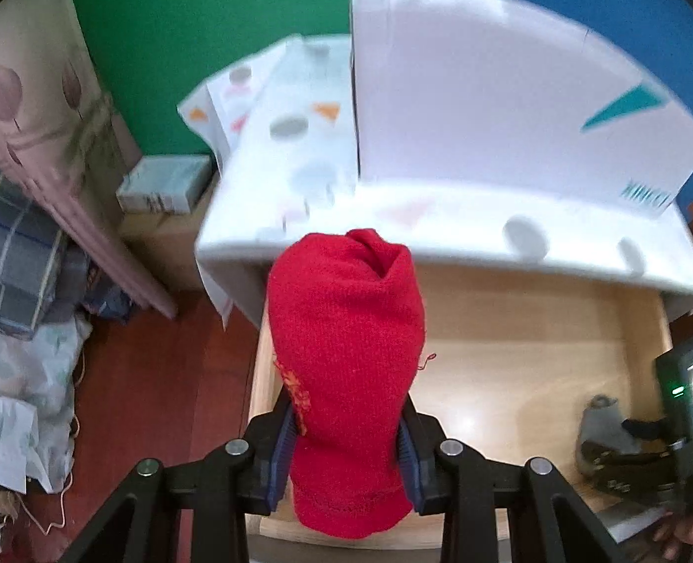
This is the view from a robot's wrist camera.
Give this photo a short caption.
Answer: Gripper holding red fabric over a drawer
Roughly how far is pixel [179, 221] from the white box located at [496, 114] in the actual scene?
Answer: approximately 53.5 cm
Order the white box located at [496, 114] and pixel [327, 318] by distance to the camera: which is closest?
Answer: pixel [327, 318]
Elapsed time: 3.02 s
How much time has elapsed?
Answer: 3.02 s
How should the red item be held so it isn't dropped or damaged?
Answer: Grip it gently but firmly from both sides
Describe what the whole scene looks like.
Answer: A black two-fingered gripper holds a bundle of red fabric above an open, light wooden drawer. Behind it is a surface with a white covering patterned with spots and triangles, with a large white object on top. A reddish-brown floor, plastic bags and a patterned curtain are on the left, and part of another gripper is at the right edge.
How much distance separates the camera from the open wooden drawer located at [522, 361]?
Answer: approximately 26.4 cm
